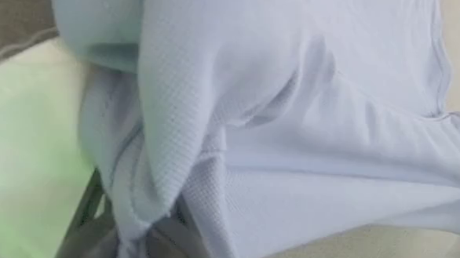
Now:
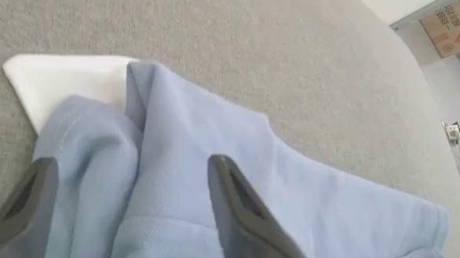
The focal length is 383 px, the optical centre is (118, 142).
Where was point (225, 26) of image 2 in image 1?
out of view
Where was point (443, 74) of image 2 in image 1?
out of view
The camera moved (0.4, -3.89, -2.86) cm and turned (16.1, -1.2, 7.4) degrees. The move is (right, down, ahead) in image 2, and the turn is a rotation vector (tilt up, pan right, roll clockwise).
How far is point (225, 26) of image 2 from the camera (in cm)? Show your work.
In image 1: out of view, so can't triangulate
Estimated depth ~ 26.7 cm
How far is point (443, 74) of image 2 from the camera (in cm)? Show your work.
In image 1: out of view, so can't triangulate
Estimated depth ~ 232.8 cm
